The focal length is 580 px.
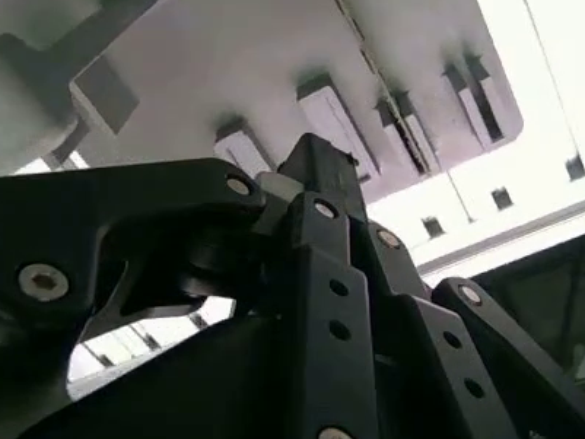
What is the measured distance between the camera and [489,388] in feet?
0.29

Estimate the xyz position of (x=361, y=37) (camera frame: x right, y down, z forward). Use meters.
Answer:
(0.031, -0.083, 0.261)

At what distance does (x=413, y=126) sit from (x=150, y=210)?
0.613 feet

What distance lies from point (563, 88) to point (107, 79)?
0.22 metres

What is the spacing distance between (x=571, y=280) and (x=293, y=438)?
1418mm

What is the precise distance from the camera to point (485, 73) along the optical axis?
9.90 inches

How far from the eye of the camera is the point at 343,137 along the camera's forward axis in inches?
11.06

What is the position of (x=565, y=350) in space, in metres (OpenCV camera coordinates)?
(0.672, 0.323, 1.442)

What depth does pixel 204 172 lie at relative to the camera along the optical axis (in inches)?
4.53

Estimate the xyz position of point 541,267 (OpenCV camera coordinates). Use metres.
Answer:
(0.559, 0.107, 1.308)

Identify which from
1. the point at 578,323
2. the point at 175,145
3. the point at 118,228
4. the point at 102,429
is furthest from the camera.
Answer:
the point at 578,323

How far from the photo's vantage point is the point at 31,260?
7.5 cm

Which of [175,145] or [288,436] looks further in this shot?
[175,145]

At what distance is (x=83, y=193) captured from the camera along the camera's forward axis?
92mm

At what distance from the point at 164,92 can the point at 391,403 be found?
0.22 meters

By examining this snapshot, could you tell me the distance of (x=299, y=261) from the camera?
98 millimetres

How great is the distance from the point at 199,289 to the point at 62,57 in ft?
0.28

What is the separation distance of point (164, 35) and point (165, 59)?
0.44 inches

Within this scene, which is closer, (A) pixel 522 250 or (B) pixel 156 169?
(B) pixel 156 169

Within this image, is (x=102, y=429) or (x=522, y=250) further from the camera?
(x=522, y=250)

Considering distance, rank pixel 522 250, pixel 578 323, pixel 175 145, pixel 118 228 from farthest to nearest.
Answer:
pixel 578 323
pixel 522 250
pixel 175 145
pixel 118 228

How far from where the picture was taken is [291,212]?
12.3 cm

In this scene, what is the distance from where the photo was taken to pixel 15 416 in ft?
0.22
